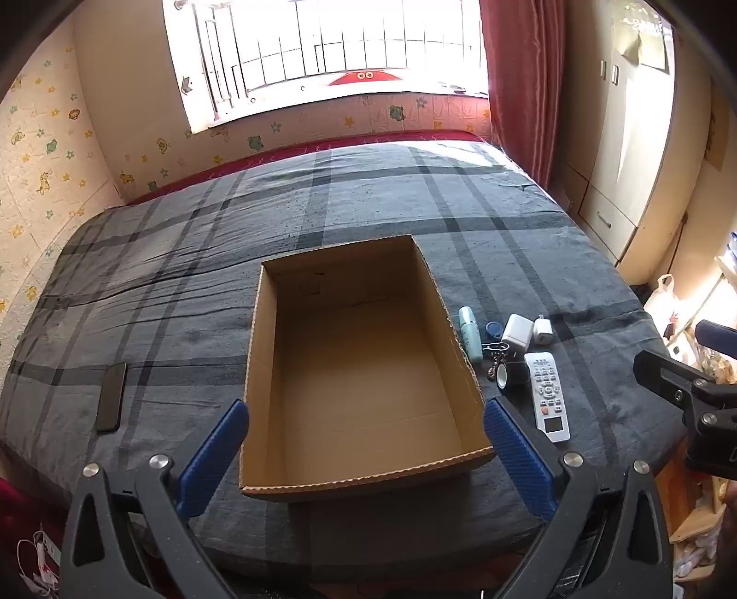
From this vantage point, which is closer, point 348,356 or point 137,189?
point 348,356

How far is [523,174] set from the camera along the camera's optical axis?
0.702 metres

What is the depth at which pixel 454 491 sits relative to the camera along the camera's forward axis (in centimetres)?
26.2

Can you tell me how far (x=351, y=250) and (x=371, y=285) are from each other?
0.073 m

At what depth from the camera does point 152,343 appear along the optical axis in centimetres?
44.5

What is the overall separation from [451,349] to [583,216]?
1335 mm

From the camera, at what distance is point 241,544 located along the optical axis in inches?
9.12

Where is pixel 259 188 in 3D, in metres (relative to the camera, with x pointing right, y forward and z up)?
(-0.326, 0.774, 0.404)

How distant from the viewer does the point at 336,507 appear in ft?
0.868

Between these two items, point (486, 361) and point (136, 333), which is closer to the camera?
point (486, 361)

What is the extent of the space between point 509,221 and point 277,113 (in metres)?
1.134

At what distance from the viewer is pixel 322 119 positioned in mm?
1076

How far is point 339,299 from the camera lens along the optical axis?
0.438m

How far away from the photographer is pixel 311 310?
1.464 feet

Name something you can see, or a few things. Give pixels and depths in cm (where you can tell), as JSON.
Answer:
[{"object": "black phone", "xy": [112, 397]}, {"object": "small white plug", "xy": [542, 330], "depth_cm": 36.1}, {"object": "large white charger", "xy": [517, 333], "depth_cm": 36.4}, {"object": "mint bottle", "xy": [470, 334], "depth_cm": 37.4}, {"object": "white remote", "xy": [547, 396], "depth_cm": 30.0}]

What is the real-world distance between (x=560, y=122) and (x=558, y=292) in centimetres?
129.1

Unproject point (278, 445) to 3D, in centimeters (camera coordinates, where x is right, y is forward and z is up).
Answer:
(-9.9, 29.6, -14.6)

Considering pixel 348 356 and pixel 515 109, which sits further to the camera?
pixel 515 109
